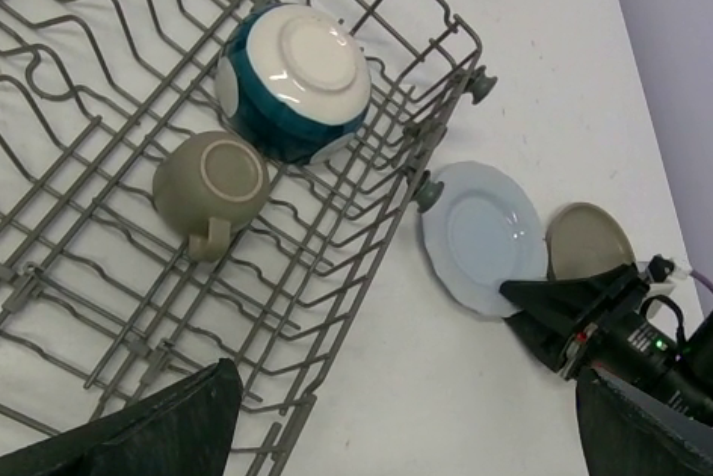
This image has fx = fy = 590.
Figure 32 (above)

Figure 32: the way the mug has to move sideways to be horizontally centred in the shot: right.
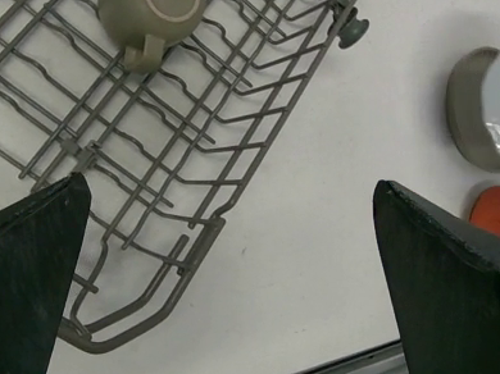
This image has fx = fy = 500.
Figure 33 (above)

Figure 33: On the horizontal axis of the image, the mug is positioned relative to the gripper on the left.
